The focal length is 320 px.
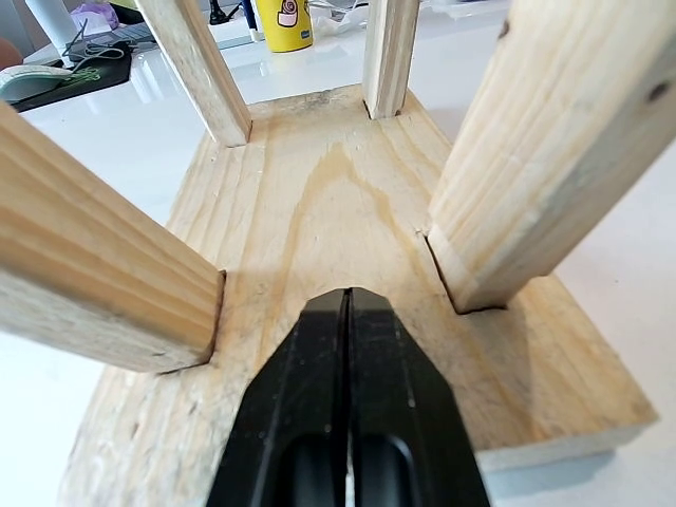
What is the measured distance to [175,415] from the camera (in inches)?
3.54

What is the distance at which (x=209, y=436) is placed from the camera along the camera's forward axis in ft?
0.279

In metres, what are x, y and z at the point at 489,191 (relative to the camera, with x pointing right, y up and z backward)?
(0.038, 0.022, -0.084)

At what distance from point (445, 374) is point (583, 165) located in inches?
2.28

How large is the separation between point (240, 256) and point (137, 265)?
0.049m

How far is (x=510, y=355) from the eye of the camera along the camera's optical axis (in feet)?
0.292

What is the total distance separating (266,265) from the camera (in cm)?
12.6

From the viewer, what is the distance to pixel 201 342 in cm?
9.7

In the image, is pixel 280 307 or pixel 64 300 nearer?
pixel 64 300

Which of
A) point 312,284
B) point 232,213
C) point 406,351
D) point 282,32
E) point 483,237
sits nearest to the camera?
point 406,351

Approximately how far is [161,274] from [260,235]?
0.175 feet

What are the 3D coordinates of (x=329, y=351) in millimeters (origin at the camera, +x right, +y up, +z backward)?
(-3, -16, -67)

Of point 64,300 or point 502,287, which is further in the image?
point 502,287

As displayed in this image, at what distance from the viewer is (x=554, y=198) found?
0.069 metres

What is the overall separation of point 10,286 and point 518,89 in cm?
11.6

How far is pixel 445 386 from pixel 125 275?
0.265 ft

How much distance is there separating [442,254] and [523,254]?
0.096 ft

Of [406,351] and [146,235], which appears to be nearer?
[406,351]

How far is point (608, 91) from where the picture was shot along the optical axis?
56 mm

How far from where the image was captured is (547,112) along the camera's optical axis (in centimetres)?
6.7

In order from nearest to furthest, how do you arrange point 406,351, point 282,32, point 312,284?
point 406,351, point 312,284, point 282,32

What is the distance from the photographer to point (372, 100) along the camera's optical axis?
0.202 metres

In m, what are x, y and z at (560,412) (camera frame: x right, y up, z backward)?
(0.053, -0.033, -0.079)
